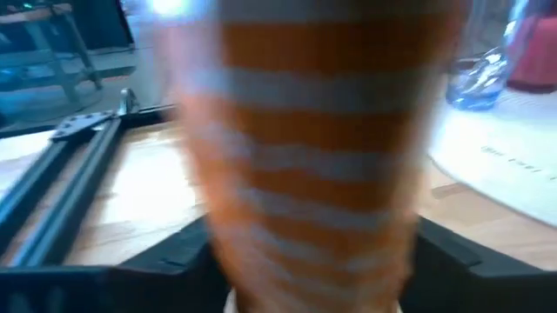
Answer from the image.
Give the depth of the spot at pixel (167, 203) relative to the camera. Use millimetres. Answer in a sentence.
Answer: Its depth is about 261 mm.
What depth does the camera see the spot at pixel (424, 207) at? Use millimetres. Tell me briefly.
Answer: Around 226 mm.
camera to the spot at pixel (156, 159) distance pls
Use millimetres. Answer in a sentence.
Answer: It's about 323 mm away.
